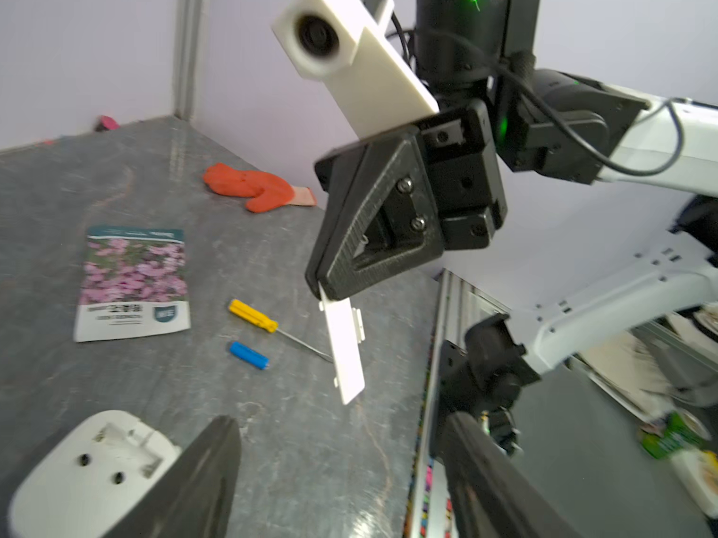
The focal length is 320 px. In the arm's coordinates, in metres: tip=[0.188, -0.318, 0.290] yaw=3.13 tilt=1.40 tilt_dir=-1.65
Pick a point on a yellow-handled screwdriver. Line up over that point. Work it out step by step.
Yellow-handled screwdriver: pixel (240, 308)
Spot straight below the gripper: below the image
Gap right in the image ≈ -0.041 m
Gap up in the image ≈ 0.250 m
Image right, in the arm's axes = (cos(yaw), sin(yaw)) = (cos(3.13), sin(3.13)) = (-1.000, 0.012)
Image up, in the arm's axes = (-sin(yaw), cos(yaw)) = (-0.012, -1.000)
Move = gap right * image right + gap up * image up = -0.041 * (-1.000, 0.012) + 0.250 * (-0.012, -1.000) = (0.038, -0.250) m
Goal = tip + move = (0.188, -0.318) + (0.038, -0.250) = (0.226, -0.568) m
Length of the move = sqrt(0.038^2 + (-0.250)^2) = 0.253 m
Lined up before the move (within 0.02 m)? 0.253 >= 0.02, so no
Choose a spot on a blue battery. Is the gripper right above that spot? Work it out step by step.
Blue battery: pixel (246, 354)
Spot straight below the gripper: below the image
Gap right in the image ≈ -0.019 m
Gap up in the image ≈ 0.193 m
Image right, in the arm's axes = (cos(yaw), sin(yaw)) = (cos(3.13), sin(3.13)) = (-1.000, 0.012)
Image up, in the arm's axes = (-sin(yaw), cos(yaw)) = (-0.012, -1.000)
Move = gap right * image right + gap up * image up = -0.019 * (-1.000, 0.012) + 0.193 * (-0.012, -1.000) = (0.017, -0.193) m
Goal = tip + move = (0.188, -0.318) + (0.017, -0.193) = (0.205, -0.511) m
Length of the move = sqrt(0.017^2 + (-0.193)^2) = 0.194 m
Lined up (within 0.02 m)? 0.194 >= 0.02, so no
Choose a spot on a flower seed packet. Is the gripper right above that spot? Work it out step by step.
Flower seed packet: pixel (132, 303)
Spot straight below the gripper: below the image
Gap right in the image ≈ -0.163 m
Gap up in the image ≈ 0.222 m
Image right, in the arm's axes = (cos(yaw), sin(yaw)) = (cos(3.13), sin(3.13)) = (-1.000, 0.012)
Image up, in the arm's axes = (-sin(yaw), cos(yaw)) = (-0.012, -1.000)
Move = gap right * image right + gap up * image up = -0.163 * (-1.000, 0.012) + 0.222 * (-0.012, -1.000) = (0.160, -0.224) m
Goal = tip + move = (0.188, -0.318) + (0.160, -0.224) = (0.348, -0.542) m
Length of the move = sqrt(0.160^2 + (-0.224)^2) = 0.275 m
Lined up (within 0.02 m)? 0.275 >= 0.02, so no
